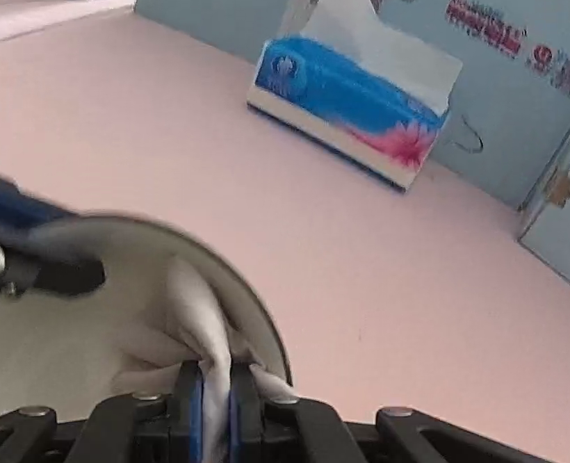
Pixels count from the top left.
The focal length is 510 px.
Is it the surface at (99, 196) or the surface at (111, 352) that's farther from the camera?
The surface at (99, 196).
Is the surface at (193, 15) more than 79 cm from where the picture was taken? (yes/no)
No.
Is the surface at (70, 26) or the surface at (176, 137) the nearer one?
The surface at (176, 137).
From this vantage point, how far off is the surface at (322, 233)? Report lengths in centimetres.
33.3 cm.
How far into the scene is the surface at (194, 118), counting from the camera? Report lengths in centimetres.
39.2 cm.
